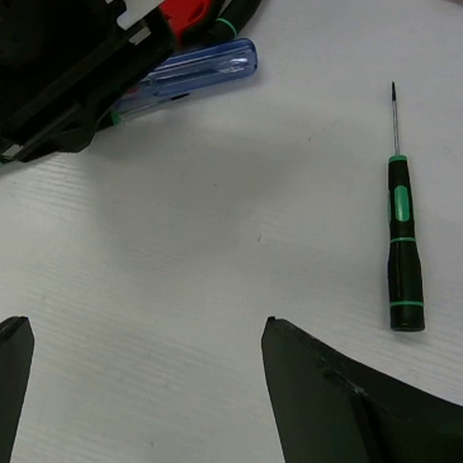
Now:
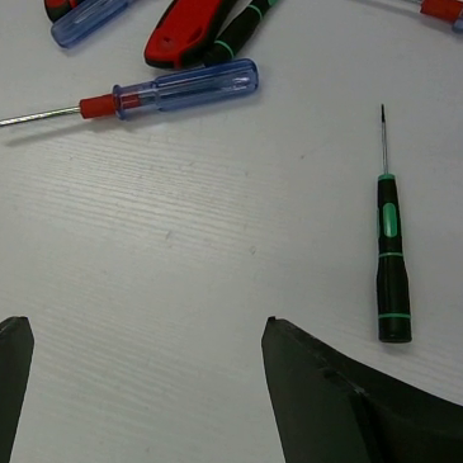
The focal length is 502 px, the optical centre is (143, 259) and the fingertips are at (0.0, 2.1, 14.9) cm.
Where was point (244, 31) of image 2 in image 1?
[247, 8]
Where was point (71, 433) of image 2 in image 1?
[73, 427]
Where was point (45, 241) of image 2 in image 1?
[42, 230]
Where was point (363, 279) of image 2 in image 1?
[373, 265]
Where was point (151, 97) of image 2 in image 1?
[147, 81]
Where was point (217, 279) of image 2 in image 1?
[221, 267]
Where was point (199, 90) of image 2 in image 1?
[197, 73]
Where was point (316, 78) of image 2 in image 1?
[322, 56]
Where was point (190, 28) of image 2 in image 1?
[192, 5]
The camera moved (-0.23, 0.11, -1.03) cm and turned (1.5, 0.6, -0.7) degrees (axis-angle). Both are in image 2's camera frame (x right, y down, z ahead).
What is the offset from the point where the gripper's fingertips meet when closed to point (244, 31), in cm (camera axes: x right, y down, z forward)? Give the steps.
Same point in image 1: (247, 8)
Lens distortion: small
With the camera's turn undone = (247, 8) rotated by (-1.5, -0.6, 0.7) degrees = (243, 26)
Parallax in y = 26 - 31 = -5 px, too small to triangulate
Depth: about 32.7 cm
Right of the camera = (x - centre x) * depth / focal length = (244 - 143) * 32.7 / 502 = 6.6 cm
Down from the camera = (y - centre y) * depth / focal length = (31 - 259) * 32.7 / 502 = -14.9 cm
From the fingertips = (right, down, depth) - fingertips = (6.6, -14.9, 32.7) - (0.0, 2.1, 14.9) = (6.6, -17.0, 17.8) cm
Would closing now pinch that exact spot? no
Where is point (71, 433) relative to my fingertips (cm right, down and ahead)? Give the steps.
Same point in image 1: (73, 427)
Lens distortion: small
With the camera's turn undone = (73, 427) rotated by (-1.5, -0.6, 0.7) degrees = (65, 441)
Parallax in y = 441 - 433 = 8 px, too small to triangulate
Depth: about 30.3 cm
Right of the camera = (x - centre x) * depth / focal length = (71 - 143) * 30.3 / 502 = -4.3 cm
Down from the camera = (y - centre y) * depth / focal length = (433 - 259) * 30.3 / 502 = 10.5 cm
From the fingertips = (right, down, depth) - fingertips = (-4.3, 10.5, 30.3) - (0.0, 2.1, 14.9) = (-4.3, 8.4, 15.4) cm
Would closing now pinch that exact spot? no
